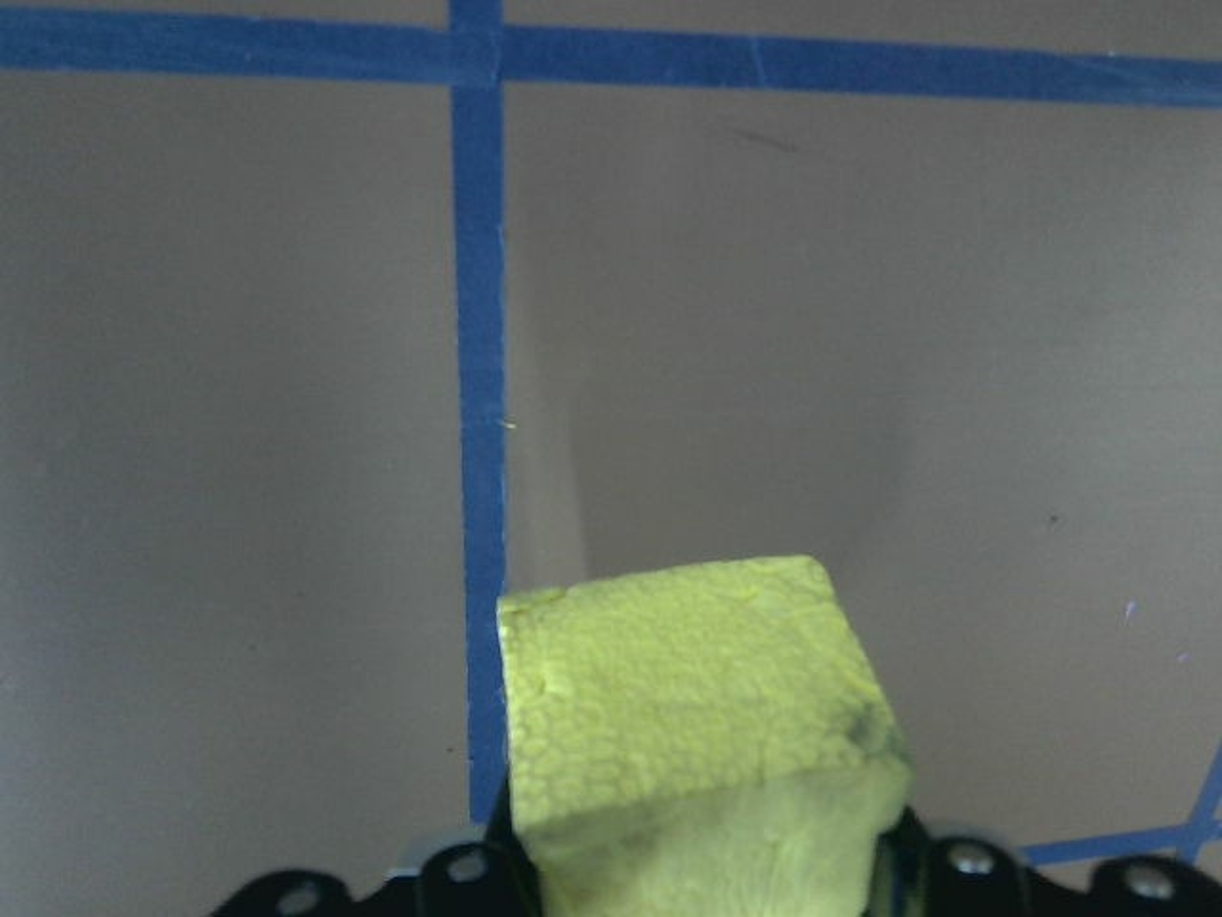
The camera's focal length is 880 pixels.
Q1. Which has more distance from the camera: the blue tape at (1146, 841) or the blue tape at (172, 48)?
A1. The blue tape at (1146, 841).

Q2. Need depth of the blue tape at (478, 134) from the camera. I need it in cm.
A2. Roughly 17.8 cm.

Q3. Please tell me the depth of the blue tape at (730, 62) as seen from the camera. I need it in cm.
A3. Roughly 18.1 cm.

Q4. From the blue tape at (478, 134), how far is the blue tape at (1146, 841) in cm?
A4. Roughly 32.5 cm.

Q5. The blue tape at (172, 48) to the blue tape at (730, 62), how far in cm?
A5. Roughly 10.7 cm.

